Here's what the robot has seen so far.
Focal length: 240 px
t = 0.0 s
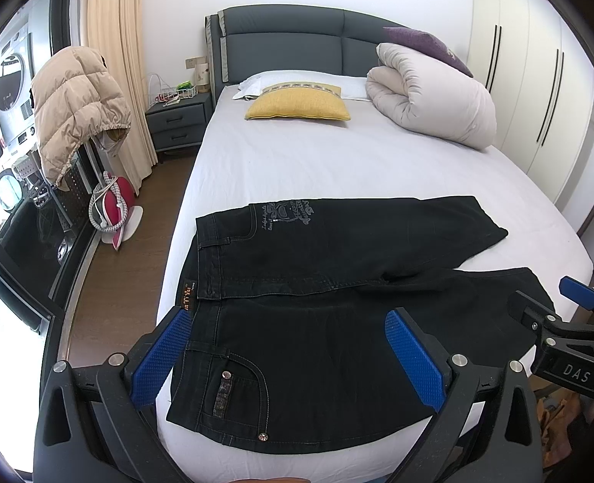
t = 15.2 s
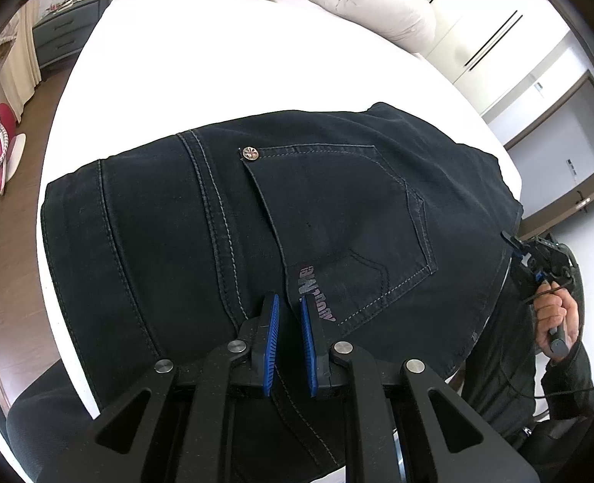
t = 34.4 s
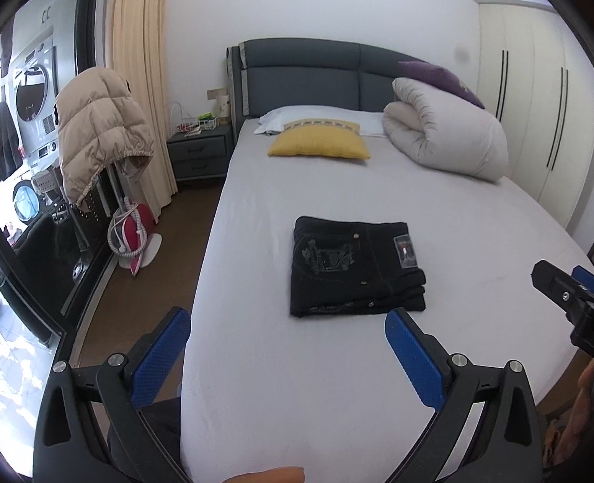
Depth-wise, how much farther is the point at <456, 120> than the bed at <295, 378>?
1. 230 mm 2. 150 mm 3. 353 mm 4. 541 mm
4
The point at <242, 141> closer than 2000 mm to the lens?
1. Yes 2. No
1
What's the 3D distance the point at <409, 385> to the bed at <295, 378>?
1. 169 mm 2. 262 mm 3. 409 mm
1
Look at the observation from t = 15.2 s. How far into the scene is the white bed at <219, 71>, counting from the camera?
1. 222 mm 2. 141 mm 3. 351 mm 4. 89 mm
1
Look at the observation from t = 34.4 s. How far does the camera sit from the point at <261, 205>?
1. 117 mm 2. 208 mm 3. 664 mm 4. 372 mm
3
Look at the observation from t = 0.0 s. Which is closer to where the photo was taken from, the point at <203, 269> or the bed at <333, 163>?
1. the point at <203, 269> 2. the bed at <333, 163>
1
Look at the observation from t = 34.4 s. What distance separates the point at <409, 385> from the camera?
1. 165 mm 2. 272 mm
2
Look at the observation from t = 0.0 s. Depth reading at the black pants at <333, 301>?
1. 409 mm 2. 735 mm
1
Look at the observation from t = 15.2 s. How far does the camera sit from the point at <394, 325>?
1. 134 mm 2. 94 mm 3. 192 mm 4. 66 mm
1
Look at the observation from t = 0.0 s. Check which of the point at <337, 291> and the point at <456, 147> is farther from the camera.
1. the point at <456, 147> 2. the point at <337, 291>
1
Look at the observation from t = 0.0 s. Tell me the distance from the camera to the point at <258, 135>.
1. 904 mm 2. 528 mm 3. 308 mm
1
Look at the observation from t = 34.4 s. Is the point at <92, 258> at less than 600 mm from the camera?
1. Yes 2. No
2
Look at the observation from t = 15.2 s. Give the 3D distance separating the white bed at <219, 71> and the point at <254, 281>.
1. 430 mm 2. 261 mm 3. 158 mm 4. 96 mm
2
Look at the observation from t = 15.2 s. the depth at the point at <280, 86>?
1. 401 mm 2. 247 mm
2
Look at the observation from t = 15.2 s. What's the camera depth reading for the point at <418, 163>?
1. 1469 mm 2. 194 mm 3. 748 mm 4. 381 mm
2
